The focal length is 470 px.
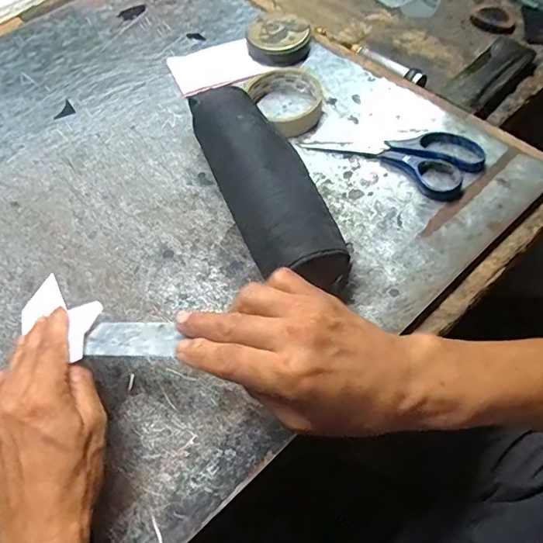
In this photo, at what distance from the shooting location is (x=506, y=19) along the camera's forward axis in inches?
24.13

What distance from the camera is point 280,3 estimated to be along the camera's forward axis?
2.183 ft

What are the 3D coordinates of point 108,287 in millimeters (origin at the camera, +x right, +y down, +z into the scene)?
(-145, 14, 417)

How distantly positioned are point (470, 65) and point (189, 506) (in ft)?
1.865

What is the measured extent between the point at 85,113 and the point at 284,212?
0.306 meters

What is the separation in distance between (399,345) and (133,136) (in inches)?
14.75

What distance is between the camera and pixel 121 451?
1.137 feet

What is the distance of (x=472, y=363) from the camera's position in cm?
28.7

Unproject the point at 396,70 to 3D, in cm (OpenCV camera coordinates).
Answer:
(14.4, -23.3, 54.1)

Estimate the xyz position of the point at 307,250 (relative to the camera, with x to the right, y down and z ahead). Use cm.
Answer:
(2.7, -1.6, 34.4)

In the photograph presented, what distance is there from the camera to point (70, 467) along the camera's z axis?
28.1 cm

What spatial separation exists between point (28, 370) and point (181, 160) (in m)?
0.261

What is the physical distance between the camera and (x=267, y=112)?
527 millimetres

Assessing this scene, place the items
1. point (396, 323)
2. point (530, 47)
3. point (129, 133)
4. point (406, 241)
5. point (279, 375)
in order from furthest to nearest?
point (530, 47) → point (129, 133) → point (406, 241) → point (396, 323) → point (279, 375)

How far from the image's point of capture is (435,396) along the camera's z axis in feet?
0.889

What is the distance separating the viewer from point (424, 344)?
0.288 meters

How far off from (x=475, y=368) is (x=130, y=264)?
29.8 cm

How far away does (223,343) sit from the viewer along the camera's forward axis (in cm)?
28.2

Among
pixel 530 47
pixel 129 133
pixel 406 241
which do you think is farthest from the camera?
pixel 530 47

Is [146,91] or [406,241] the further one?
[146,91]

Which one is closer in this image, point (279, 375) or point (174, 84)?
point (279, 375)

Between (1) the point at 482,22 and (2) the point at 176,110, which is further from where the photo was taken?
(1) the point at 482,22

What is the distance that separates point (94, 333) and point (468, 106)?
0.450m
